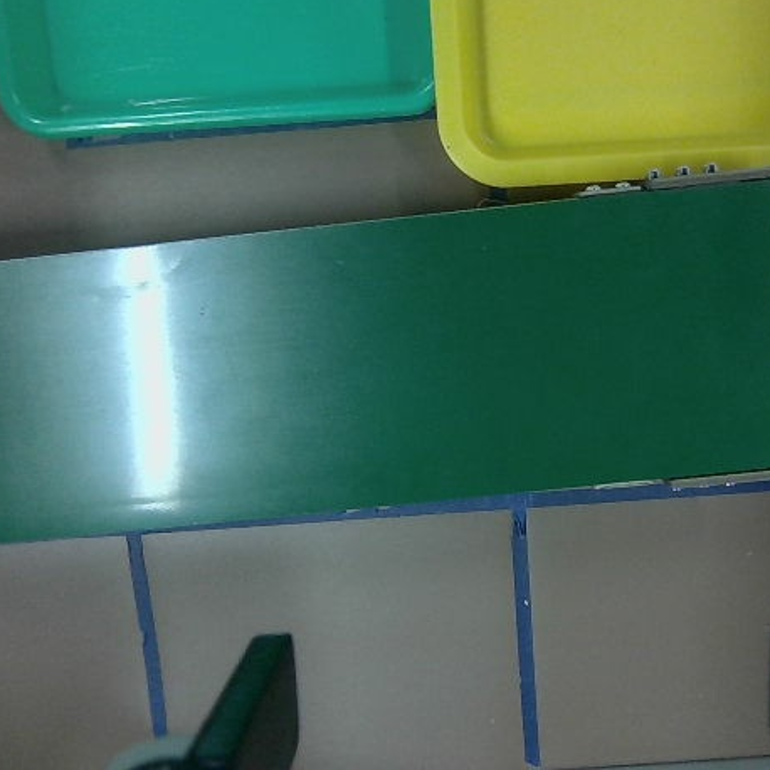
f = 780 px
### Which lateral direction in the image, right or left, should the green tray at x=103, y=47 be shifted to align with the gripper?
right

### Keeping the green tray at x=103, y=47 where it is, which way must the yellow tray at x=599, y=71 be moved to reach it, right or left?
left

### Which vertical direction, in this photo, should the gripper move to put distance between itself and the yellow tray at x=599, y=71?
down

